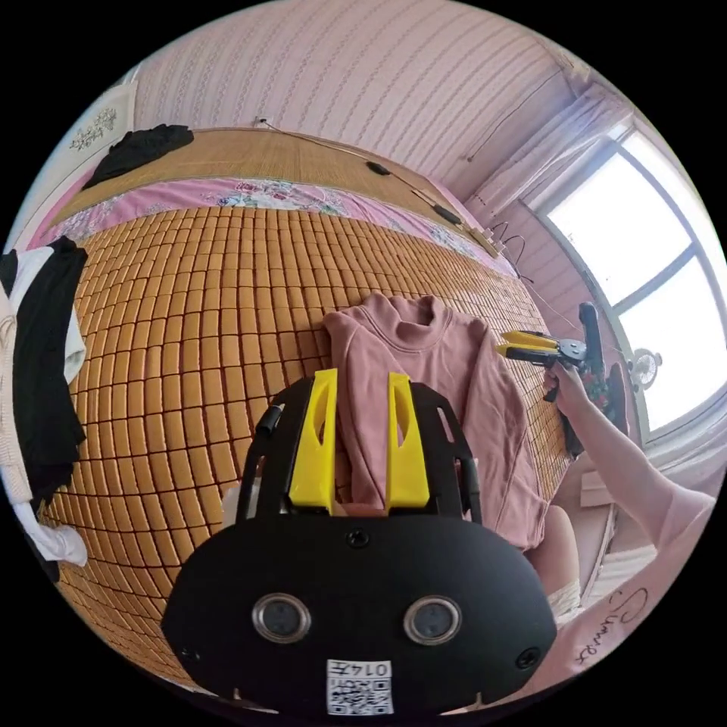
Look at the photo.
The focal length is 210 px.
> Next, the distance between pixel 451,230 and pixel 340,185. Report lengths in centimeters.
48.4
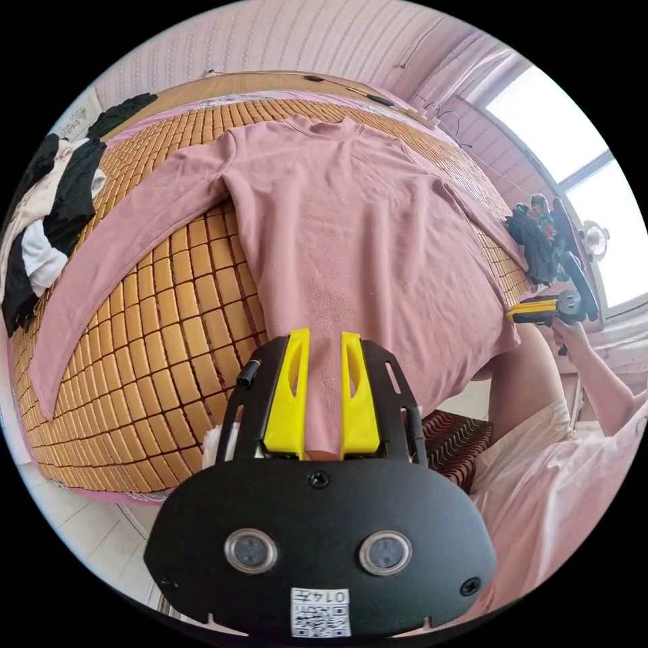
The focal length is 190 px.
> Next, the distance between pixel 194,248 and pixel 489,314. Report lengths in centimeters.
45.7
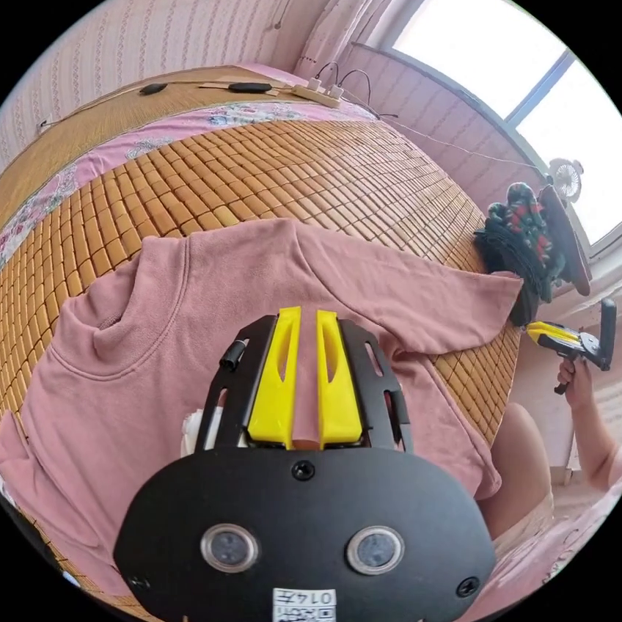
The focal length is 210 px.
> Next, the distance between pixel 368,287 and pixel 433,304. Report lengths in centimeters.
11.9
